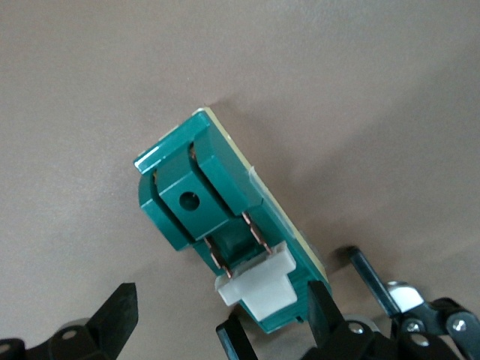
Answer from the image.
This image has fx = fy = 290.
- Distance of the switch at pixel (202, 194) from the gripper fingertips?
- Approx. 7.0 centimetres.
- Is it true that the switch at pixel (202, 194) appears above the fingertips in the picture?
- Yes.
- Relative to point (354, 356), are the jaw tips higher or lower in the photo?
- Higher.
